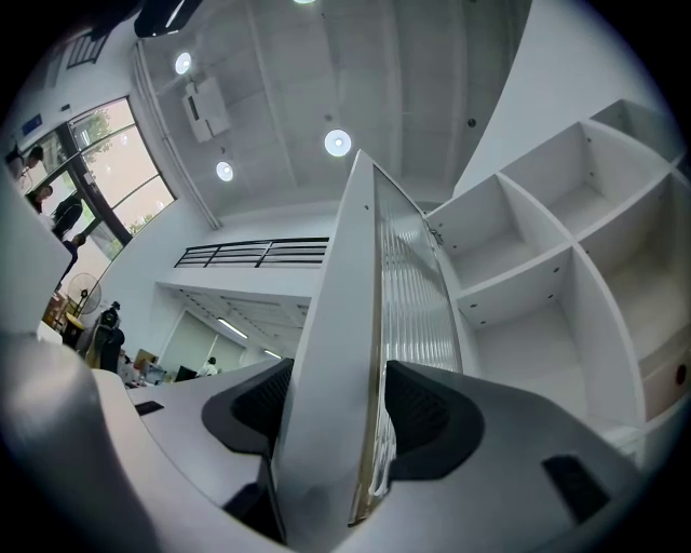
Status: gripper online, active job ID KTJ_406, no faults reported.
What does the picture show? A fisheye view of a gripper with black jaws around the edge of an open ribbed-glass door, beside empty white shelves in a high-ceilinged room with people in the background.
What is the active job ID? KTJ_406
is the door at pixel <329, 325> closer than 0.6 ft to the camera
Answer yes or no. yes
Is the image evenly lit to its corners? No, the corners are black
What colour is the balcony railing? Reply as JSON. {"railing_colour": "black"}
